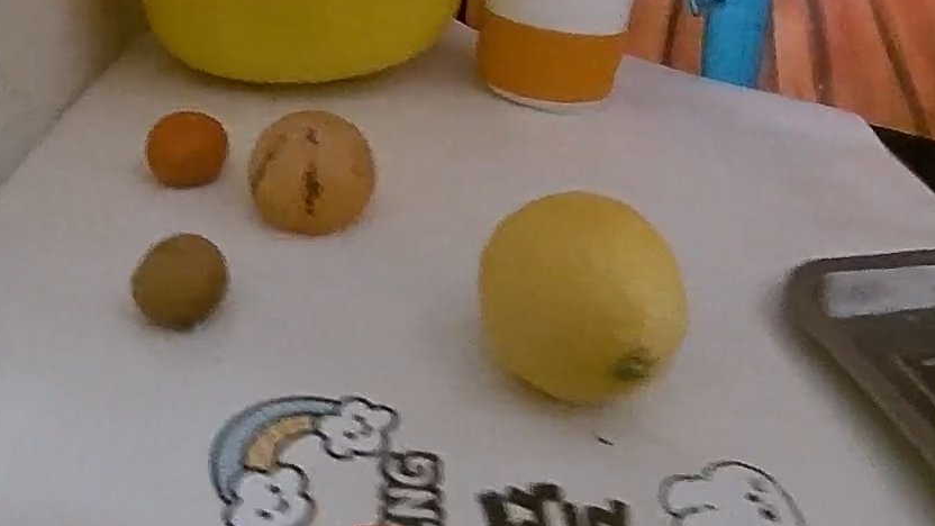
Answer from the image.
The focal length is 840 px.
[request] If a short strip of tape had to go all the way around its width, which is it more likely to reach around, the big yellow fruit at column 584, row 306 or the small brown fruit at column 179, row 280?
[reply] the small brown fruit
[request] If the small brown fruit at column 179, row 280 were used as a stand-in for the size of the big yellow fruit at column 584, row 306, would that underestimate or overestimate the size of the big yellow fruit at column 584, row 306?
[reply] underestimate
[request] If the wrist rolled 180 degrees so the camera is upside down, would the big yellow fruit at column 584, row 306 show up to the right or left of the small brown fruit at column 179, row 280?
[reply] left
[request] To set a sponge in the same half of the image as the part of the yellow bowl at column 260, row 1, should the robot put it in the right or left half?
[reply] left
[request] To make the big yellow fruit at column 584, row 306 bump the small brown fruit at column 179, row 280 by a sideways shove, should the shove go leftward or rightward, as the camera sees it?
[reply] leftward
